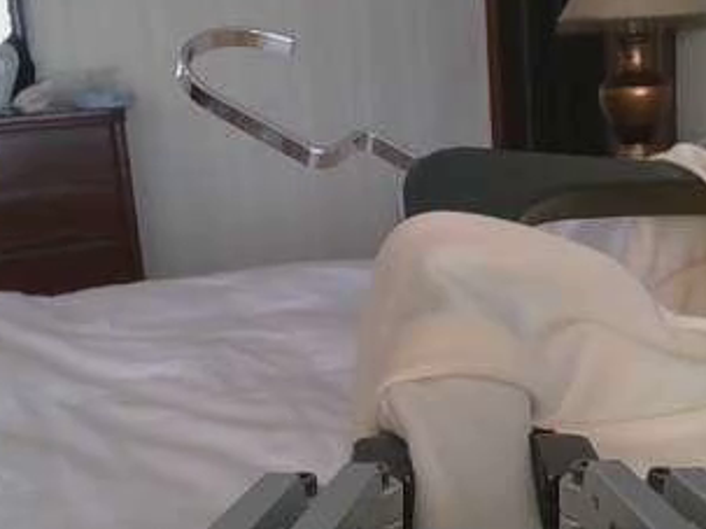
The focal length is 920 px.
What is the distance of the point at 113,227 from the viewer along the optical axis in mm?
2980

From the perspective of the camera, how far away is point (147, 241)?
3515mm

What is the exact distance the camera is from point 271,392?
997mm

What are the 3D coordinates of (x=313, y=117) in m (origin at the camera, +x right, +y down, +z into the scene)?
(-0.151, -0.585, 3.666)

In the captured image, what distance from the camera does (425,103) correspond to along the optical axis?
382.4 cm

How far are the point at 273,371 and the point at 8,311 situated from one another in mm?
549

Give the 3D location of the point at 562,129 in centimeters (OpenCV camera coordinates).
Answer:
(89.9, -57.7, 385.9)

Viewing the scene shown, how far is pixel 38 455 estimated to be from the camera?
87.2 centimetres

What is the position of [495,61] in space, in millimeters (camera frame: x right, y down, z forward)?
(603, -854, 3819)

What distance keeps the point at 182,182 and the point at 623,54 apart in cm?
171.7

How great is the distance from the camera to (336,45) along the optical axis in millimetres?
3650

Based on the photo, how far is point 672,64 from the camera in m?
2.789

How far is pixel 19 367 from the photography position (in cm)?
114.7

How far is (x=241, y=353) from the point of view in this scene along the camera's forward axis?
115.2cm
